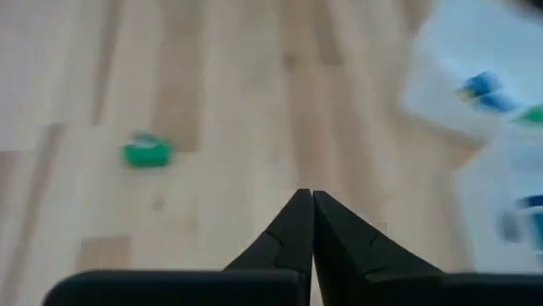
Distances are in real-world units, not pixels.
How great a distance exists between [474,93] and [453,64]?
49 millimetres

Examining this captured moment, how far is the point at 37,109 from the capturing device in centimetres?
30.4

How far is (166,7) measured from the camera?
0.38m

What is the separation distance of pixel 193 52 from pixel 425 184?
275 millimetres

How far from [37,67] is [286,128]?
24.6 centimetres

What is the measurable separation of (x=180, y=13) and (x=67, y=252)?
0.27 metres

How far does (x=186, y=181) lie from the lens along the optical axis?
0.974ft

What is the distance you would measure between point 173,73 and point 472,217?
323mm

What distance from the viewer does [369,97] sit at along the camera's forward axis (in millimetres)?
367

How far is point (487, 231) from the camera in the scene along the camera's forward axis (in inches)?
11.45

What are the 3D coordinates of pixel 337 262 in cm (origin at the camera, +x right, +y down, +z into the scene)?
(1.4, 2.4, 7.3)

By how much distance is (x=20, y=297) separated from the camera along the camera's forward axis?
0.798 ft

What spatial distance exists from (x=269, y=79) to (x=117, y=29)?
169 millimetres

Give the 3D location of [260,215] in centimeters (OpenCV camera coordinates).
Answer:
(-1.0, 5.4, 29.4)

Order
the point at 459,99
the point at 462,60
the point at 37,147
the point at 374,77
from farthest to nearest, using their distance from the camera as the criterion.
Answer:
1. the point at 462,60
2. the point at 374,77
3. the point at 459,99
4. the point at 37,147

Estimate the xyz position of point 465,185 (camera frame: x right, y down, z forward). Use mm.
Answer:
(190, 32, 321)

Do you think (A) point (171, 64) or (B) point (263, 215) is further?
(A) point (171, 64)

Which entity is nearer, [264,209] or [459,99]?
[264,209]

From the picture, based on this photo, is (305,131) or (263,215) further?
(305,131)

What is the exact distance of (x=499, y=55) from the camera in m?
0.41

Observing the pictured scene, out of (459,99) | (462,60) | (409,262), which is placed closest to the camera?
(409,262)

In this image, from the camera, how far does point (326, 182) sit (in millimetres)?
317

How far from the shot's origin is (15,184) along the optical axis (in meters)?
0.28
